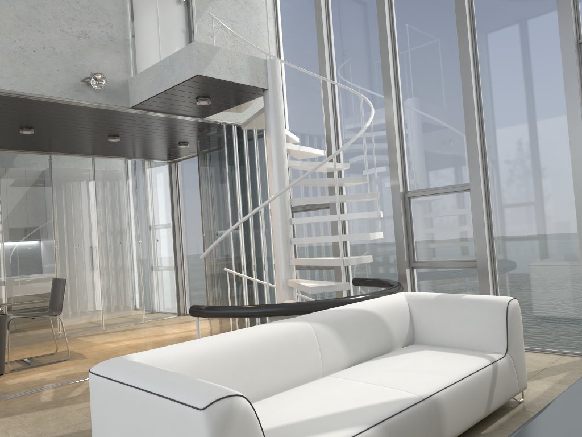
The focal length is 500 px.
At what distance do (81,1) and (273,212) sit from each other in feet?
9.37

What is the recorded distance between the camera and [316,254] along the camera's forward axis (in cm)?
656

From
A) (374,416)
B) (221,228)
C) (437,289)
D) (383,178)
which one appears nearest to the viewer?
(374,416)

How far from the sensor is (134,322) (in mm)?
8082

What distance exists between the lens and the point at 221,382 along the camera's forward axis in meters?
2.48

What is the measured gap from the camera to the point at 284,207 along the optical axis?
4986 millimetres

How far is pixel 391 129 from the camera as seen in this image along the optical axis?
5563 mm

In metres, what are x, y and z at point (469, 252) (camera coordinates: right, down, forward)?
(1.80, 0.34, 5.08)

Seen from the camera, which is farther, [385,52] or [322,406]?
[385,52]

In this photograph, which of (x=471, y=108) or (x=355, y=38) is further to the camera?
(x=355, y=38)

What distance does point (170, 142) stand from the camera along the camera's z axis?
7.24 m

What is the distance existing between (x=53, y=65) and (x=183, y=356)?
143 inches

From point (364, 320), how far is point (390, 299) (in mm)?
431

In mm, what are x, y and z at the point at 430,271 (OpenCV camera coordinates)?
(1494, 563, 5398)

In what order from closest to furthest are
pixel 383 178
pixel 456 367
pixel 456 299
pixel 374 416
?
pixel 374 416 < pixel 456 367 < pixel 456 299 < pixel 383 178

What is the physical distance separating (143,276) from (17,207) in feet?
7.07

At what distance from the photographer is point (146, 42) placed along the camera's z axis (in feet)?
18.4

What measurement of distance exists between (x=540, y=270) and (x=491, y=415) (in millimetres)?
1913

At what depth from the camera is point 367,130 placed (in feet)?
19.5

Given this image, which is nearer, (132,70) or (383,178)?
(132,70)

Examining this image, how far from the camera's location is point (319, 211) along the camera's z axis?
6.50 metres

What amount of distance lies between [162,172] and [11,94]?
414cm

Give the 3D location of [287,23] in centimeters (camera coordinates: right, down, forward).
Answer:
(-5, -264, 684)
